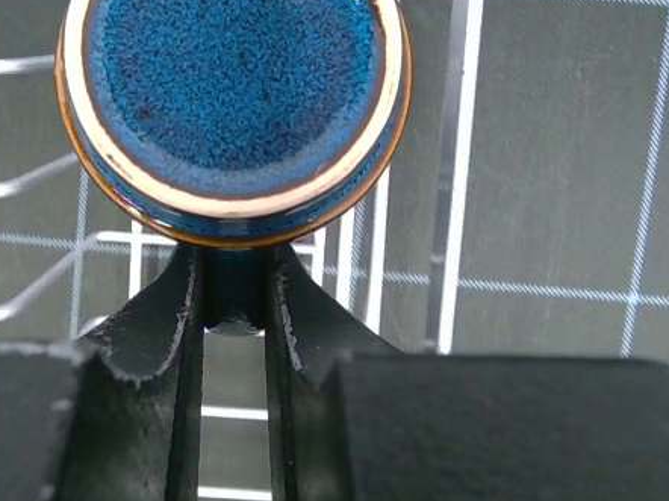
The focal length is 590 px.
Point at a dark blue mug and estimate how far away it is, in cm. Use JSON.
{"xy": [235, 64], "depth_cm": 10.3}
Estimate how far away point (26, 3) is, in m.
0.221
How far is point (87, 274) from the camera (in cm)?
22.6
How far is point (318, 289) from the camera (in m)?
0.108
